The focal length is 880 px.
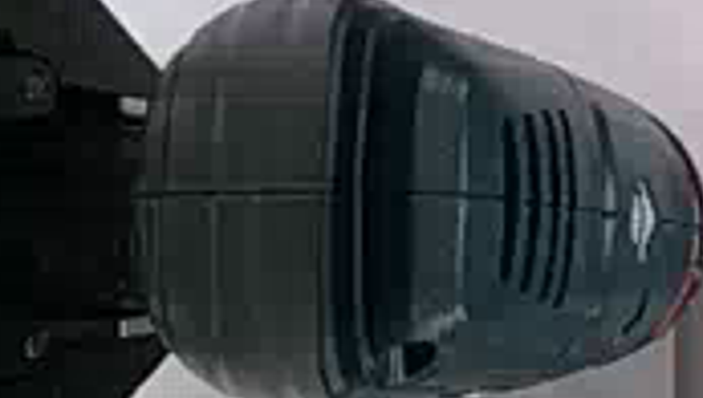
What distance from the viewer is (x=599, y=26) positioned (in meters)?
0.352

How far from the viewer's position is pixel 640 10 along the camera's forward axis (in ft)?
1.139

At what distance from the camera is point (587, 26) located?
353 millimetres

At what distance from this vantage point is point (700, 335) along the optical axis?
10.63 inches

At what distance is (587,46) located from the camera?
35.4 cm

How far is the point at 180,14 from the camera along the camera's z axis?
1.274ft
